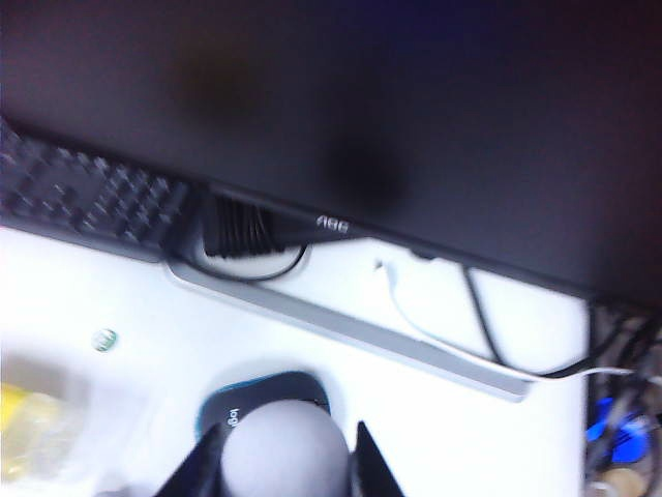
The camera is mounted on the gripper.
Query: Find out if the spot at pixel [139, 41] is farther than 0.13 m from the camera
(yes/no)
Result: yes
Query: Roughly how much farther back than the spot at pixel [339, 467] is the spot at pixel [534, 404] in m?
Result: roughly 0.278 m
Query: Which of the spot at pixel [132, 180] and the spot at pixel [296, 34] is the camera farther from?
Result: the spot at pixel [132, 180]
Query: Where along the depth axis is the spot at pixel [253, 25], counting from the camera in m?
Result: roughly 0.214 m
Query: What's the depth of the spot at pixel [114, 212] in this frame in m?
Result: roughly 0.411 m
